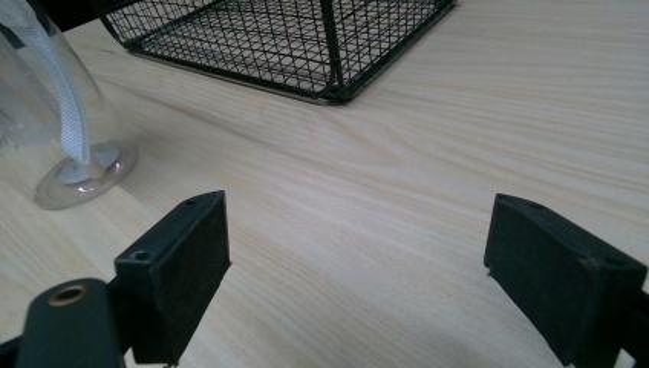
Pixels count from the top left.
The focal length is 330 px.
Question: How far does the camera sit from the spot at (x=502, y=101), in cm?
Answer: 20.4

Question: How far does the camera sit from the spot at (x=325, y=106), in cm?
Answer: 23.5

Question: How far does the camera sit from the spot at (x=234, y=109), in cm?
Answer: 25.5

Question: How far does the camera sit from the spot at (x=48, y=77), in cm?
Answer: 18.5

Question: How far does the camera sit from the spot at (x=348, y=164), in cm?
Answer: 18.9

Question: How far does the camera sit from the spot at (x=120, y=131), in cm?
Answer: 23.9

